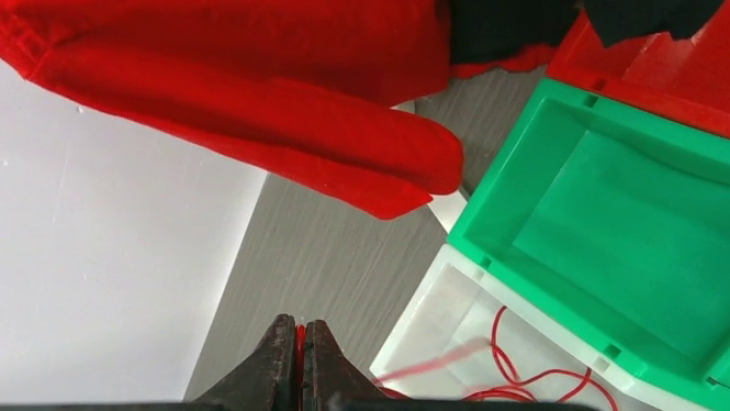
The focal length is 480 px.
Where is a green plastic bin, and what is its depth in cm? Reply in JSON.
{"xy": [614, 220], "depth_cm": 32.5}
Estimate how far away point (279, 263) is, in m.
0.594
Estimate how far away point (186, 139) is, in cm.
21.6
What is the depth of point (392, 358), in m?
0.371
